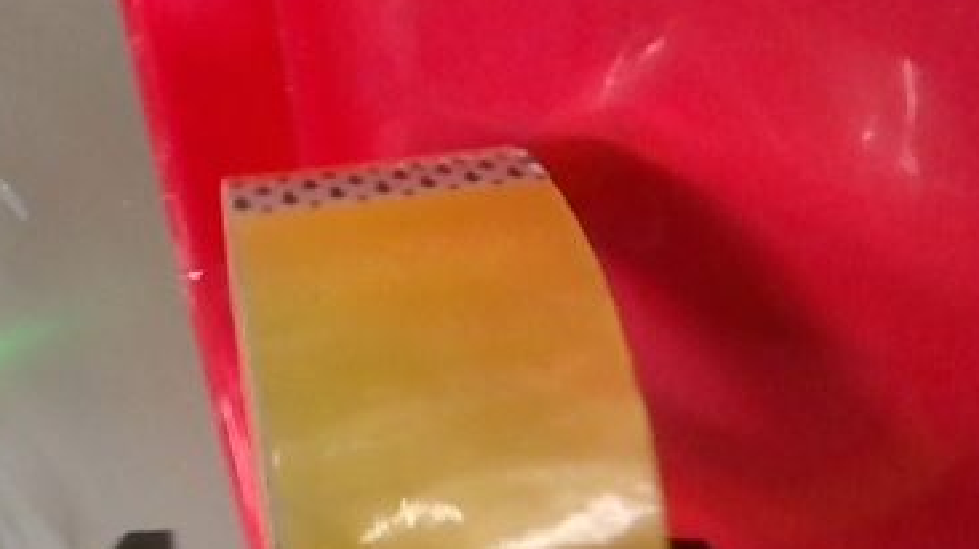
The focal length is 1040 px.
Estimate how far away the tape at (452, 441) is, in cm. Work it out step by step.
Actual span ≈ 4.9 cm
Opposite edges: (266, 519), (655, 464)
Span in the image = √((655 - 266)² + (519 - 464)²) = 393 px
Distance from the camera = focal length · actual span / span in the image = 1040 · 4.9 / 393 = 13.0 cm
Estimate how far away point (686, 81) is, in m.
0.164
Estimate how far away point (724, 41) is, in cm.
15.6
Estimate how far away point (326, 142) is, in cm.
25.5
